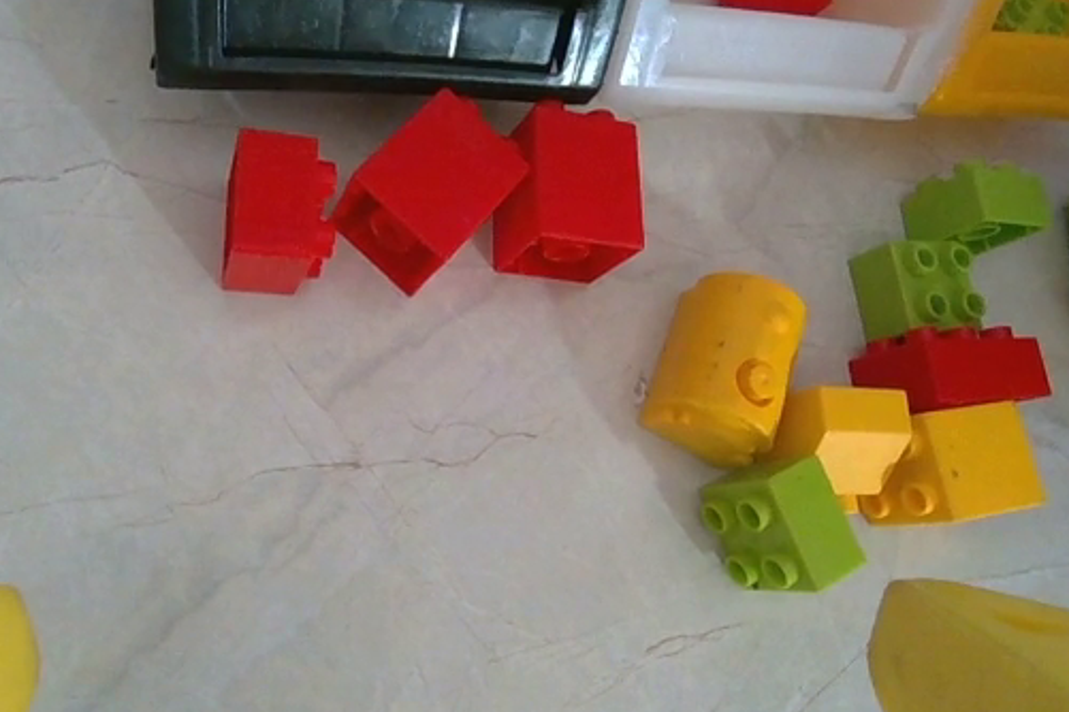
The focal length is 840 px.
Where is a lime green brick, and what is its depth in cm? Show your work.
Position in the image: (784, 523)
Endpoints: (752, 471), (810, 592)
Size in the image = √((810 - 752)² + (592 - 471)²) = 134 px
Real size ≈ 3.4 cm
Distance from the camera = focal length × real size / size in the image = 840 × 3.4 / 134 = 21.3 cm
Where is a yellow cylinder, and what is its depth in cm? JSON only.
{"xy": [724, 363], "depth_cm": 23.0}
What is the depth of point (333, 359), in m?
0.223
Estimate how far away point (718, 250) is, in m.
0.274
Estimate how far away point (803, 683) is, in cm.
24.1
